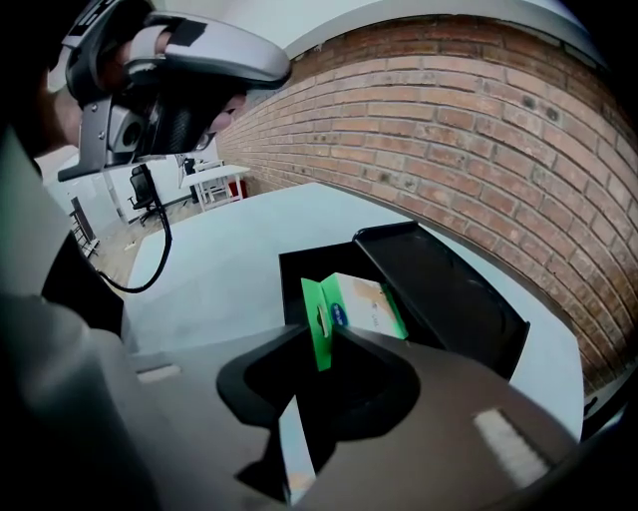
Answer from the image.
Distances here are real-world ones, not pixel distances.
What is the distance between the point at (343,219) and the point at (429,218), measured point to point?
29.8 centimetres
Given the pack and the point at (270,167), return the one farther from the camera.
the point at (270,167)
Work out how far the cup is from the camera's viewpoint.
not in frame
